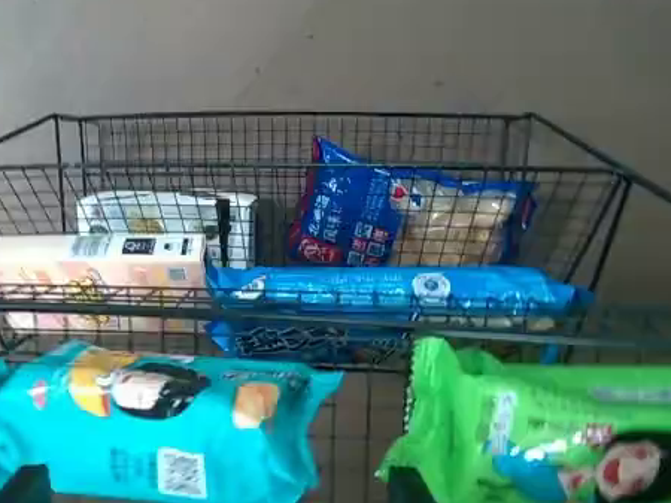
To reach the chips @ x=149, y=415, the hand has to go left.
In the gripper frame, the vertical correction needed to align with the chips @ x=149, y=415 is 0.8 cm up.
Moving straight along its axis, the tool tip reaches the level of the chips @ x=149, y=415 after 2.0 cm.
